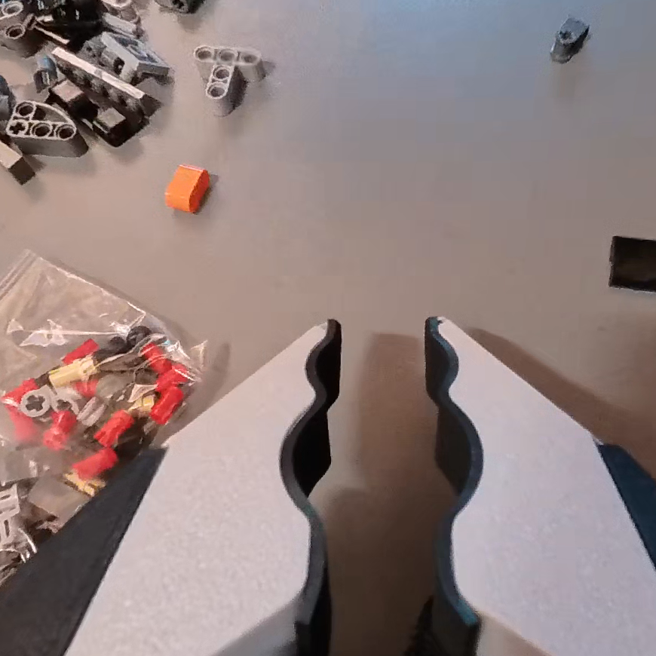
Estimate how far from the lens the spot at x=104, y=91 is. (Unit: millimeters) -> 227 mm
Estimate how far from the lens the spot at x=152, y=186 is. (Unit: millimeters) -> 212 mm
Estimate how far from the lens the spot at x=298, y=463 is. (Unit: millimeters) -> 98 mm
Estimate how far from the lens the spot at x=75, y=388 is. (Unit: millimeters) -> 172 mm
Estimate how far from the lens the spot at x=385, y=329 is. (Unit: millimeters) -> 180 mm
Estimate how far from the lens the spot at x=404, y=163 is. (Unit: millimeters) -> 207 mm
